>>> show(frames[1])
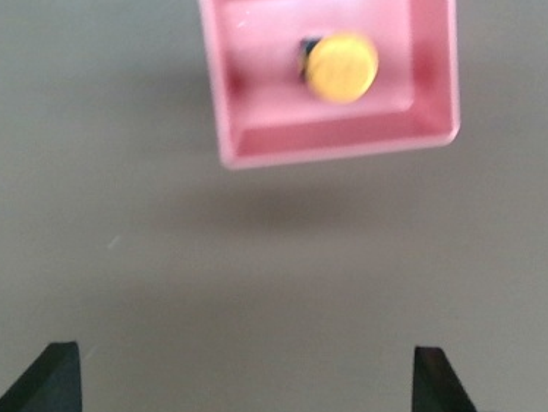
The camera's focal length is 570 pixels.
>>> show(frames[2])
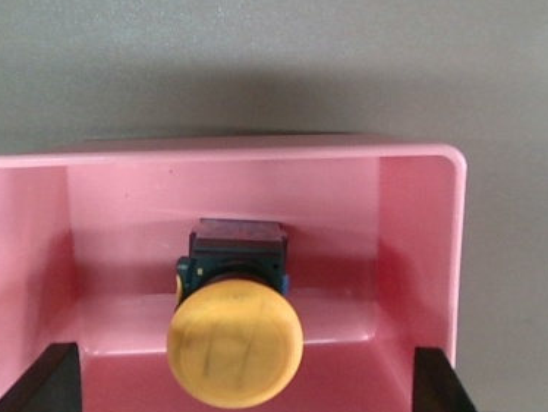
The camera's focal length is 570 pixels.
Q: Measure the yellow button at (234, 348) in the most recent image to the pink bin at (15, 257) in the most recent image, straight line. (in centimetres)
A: 7.8cm
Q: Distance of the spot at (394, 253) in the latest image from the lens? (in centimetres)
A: It's 22.8cm away.
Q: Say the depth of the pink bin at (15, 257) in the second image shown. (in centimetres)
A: The depth is 18.4cm.
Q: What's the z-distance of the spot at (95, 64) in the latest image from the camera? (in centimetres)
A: The depth is 21.9cm.
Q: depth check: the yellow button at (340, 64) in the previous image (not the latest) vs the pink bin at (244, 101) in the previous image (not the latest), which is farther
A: The pink bin is further.
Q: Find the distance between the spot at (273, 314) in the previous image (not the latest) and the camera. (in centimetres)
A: Around 45.9cm.
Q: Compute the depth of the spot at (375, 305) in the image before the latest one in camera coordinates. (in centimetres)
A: I'd say 46.0cm.
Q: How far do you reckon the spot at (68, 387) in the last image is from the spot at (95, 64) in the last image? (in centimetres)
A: Looks like 12.4cm.
